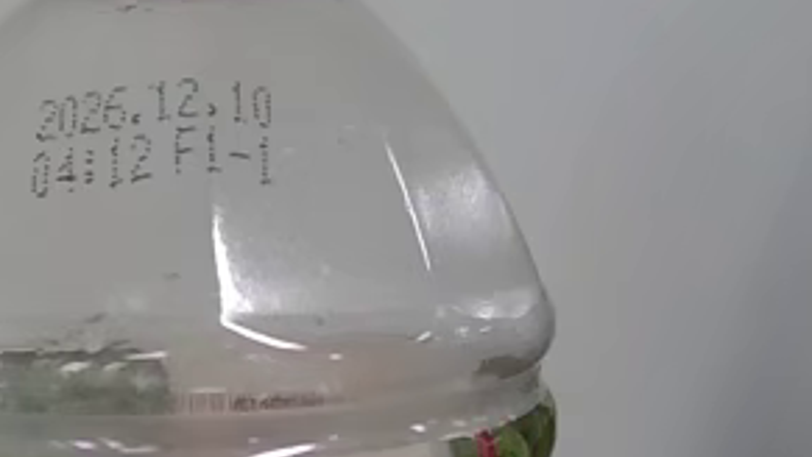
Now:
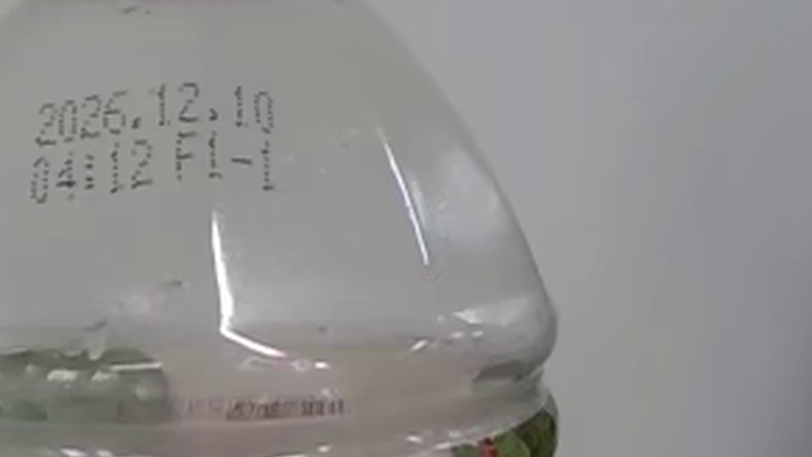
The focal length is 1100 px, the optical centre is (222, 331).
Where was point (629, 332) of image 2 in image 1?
[558, 357]
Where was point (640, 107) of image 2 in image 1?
[573, 146]
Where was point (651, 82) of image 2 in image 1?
[583, 123]
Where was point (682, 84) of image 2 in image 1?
[612, 126]
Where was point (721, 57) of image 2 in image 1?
[648, 101]
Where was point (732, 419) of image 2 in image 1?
[653, 440]
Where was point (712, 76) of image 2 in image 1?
[640, 119]
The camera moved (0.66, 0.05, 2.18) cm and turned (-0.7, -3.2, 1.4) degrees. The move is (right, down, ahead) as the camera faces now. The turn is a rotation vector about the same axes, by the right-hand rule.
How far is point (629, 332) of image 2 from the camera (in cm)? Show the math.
Match in image 1: (558, 357)
Lens distortion: small
Corrected for the turn = (558, 357) rotated by (0.7, 3.2, -1.4) degrees = (627, 335)
Parallax in y = 335 - 332 = 3 px, too small to triangulate
Depth by eye: about 48.6 cm
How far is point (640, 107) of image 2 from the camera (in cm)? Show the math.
Match in image 1: (573, 146)
Lens distortion: small
Corrected for the turn = (573, 146) rotated by (0.7, 3.2, -1.4) degrees = (638, 119)
Parallax in y = 119 - 107 = 12 px
Pixels from centre = 119 - 331 = -212 px
Depth = (focal length * move down - pixels from centre * move ahead) / parallax = (1100 * 0.05 - (-212) * 2.18) / 12 = (55 - (-462.16)) / 12 = 517.16 / 12 = 43.1 cm
